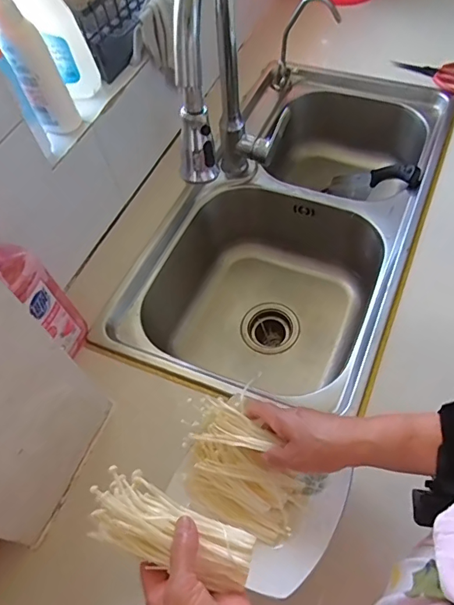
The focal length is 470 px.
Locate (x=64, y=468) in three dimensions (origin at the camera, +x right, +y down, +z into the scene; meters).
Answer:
(-0.196, 0.200, 0.562)

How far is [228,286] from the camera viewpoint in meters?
0.922

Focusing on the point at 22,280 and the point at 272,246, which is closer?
the point at 22,280

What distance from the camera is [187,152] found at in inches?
22.20

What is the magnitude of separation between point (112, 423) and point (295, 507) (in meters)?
0.260

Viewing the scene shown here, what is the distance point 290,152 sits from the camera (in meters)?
1.097

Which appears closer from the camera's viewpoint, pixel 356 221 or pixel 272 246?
pixel 356 221

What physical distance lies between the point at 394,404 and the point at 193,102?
2.716 ft

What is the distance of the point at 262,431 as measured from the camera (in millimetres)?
518

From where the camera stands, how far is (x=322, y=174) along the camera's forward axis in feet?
3.598

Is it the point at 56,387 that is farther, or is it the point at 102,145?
the point at 102,145

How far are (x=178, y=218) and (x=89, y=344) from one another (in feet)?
0.965

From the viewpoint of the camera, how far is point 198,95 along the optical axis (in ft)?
1.705

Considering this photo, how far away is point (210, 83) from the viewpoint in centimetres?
98.6

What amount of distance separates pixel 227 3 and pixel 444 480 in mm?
626

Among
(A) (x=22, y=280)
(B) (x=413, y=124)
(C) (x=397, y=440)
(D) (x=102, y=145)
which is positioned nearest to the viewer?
(C) (x=397, y=440)

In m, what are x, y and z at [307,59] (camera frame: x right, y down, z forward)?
(0.228, -0.690, 1.348)

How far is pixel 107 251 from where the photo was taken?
80.9 centimetres

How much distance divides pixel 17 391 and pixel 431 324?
2.800 feet

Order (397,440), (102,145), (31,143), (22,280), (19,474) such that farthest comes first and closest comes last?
(102,145), (31,143), (22,280), (19,474), (397,440)

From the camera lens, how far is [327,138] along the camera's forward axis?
107.4 centimetres

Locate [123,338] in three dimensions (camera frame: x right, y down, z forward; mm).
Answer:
(-155, 55, 706)

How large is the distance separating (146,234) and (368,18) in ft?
2.821
